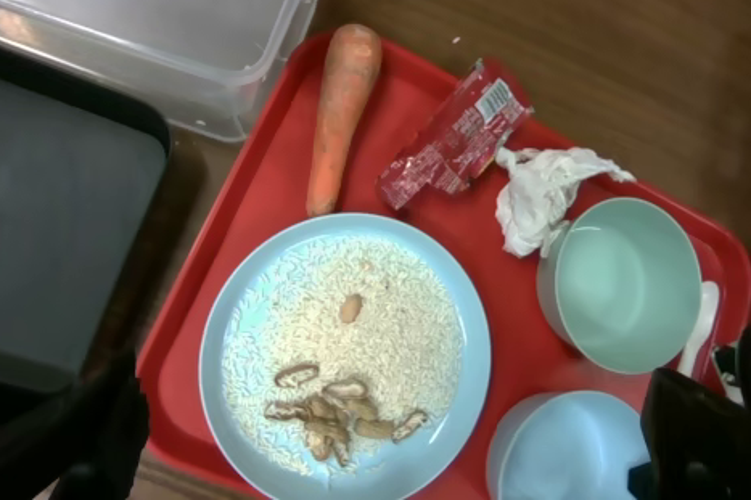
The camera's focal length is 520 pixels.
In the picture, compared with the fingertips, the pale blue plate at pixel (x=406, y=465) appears lower.
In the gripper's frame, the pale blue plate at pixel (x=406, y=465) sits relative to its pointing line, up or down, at 22.5 cm down.
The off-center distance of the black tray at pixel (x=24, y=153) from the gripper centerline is 22.1 cm to the left.
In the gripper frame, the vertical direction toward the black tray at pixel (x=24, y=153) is down.
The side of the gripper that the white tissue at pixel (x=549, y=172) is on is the right.
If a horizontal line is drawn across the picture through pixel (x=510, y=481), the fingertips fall above it.
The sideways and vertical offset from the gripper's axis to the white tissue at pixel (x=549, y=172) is 10.8 cm to the right and 6.4 cm down.
